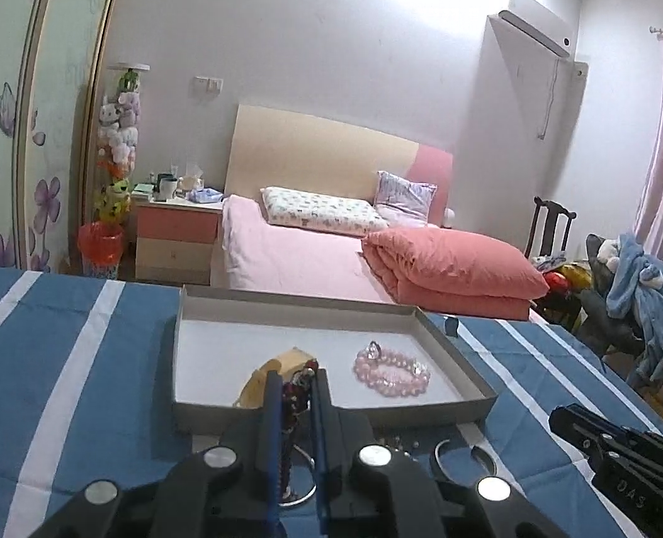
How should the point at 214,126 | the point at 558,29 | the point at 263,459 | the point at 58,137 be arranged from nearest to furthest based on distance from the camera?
the point at 263,459
the point at 58,137
the point at 214,126
the point at 558,29

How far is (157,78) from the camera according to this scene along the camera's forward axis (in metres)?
1.86

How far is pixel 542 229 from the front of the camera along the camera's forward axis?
8.669 feet

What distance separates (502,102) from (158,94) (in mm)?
2389

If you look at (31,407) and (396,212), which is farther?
(396,212)

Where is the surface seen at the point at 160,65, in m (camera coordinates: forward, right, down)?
(1.841, -0.945, -1.185)

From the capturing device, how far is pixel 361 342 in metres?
0.48

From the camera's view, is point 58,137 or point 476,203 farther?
point 476,203

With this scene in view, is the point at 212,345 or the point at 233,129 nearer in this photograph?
the point at 212,345

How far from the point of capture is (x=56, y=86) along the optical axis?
1275 millimetres

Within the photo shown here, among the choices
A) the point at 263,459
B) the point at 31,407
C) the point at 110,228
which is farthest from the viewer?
the point at 110,228

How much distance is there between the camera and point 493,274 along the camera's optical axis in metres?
1.41

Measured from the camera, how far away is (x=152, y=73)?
184.2 centimetres

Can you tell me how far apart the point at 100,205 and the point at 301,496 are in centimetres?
212.3

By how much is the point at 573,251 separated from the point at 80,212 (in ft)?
11.40

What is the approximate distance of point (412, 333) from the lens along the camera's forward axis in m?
0.53

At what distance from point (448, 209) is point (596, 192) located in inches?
48.69

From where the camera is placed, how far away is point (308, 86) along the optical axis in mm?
2149

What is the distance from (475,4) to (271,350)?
292.0 centimetres

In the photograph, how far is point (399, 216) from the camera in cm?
229.7

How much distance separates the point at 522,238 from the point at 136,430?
3358 mm

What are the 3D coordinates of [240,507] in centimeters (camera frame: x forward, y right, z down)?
(6.1, -1.6, 4.4)

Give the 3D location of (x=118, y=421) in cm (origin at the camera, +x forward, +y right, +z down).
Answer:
(26.0, -17.0, 12.3)
